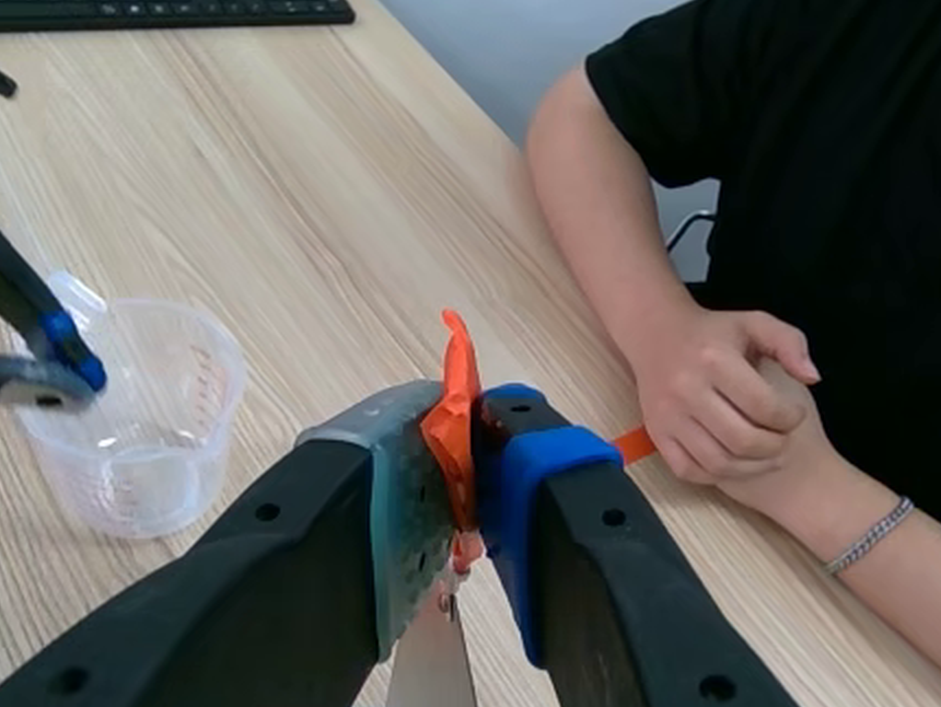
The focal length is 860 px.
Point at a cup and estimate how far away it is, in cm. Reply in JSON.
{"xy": [134, 467], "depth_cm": 35.1}
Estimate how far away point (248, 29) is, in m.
0.721
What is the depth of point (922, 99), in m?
0.530
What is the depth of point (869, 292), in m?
0.577
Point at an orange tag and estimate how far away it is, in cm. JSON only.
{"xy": [445, 425], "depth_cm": 11.8}
